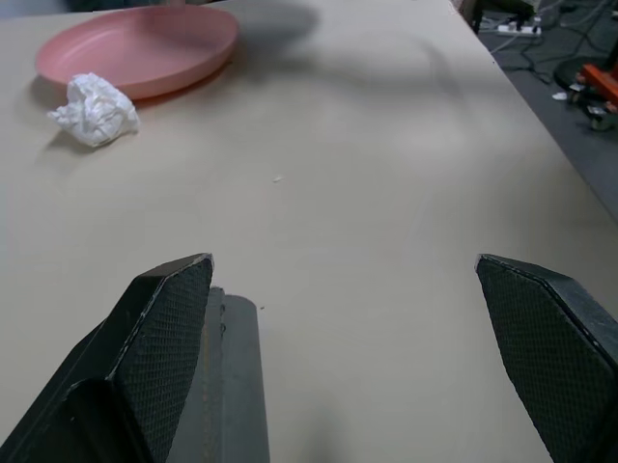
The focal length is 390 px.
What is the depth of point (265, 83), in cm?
34.2
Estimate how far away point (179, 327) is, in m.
0.079
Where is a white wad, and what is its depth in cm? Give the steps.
Pixel: (96, 109)
Edge pixels: (66, 91), (124, 133)
Size in pixels = √((124 − 66)² + (133 − 91)²) = 72 px
True size ≈ 5.3 cm
Depth = focal length × true size / size in pixels = 390 × 5.3 / 72 = 28.7 cm
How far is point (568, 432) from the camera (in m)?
0.066
